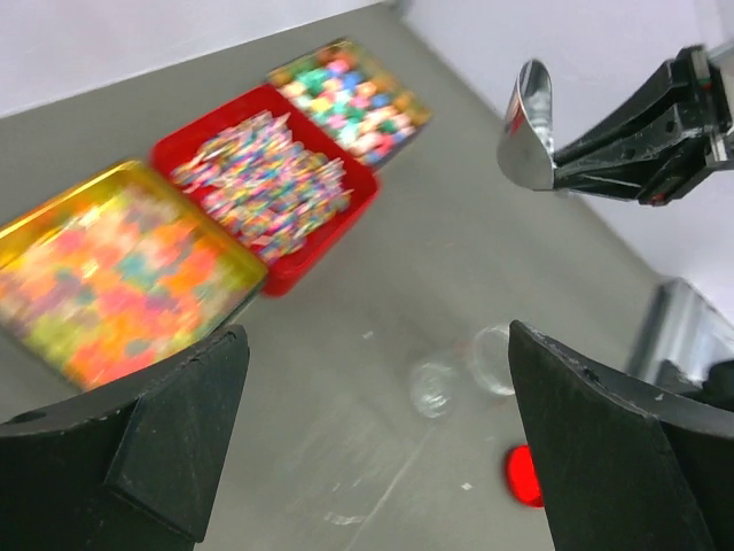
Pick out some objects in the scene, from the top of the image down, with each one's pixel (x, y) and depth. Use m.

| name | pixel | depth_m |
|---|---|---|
| red plastic tray | [180, 146] | 0.457 |
| colorful candy | [270, 192] | 0.503 |
| yellow tray | [241, 268] | 0.437 |
| colorful candy | [129, 282] | 0.399 |

